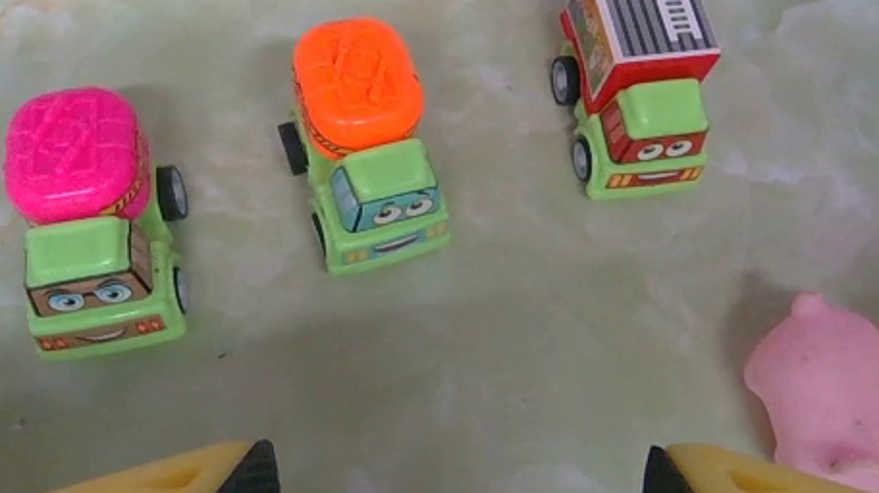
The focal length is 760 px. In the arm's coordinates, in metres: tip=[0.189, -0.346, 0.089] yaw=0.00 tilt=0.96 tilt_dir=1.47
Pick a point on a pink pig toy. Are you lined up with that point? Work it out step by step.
Pink pig toy: at (851, 418)
Going straight down, the gripper lands at: (416, 484)
Gap right in the picture: about 0.086 m
Gap up in the picture: about 0.012 m
Picture right, in the arm's axes = (cos(yaw), sin(yaw)) = (cos(0.00), sin(0.00)) = (1.000, 0.000)
Picture up, in the arm's axes = (-sin(yaw), cos(yaw)) = (0.000, 1.000)
Move = gap right * picture right + gap up * picture up = 0.086 * (1.000, 0.000) + 0.012 * (0.000, 1.000) = (0.086, 0.012) m
New position = tip + move = (0.189, -0.346) + (0.086, 0.012) = (0.275, -0.334) m
Distance to move = sqrt(0.086^2 + 0.012^2) = 0.087 m
Lined up (within 0.02 m)? 0.087 >= 0.02, so no
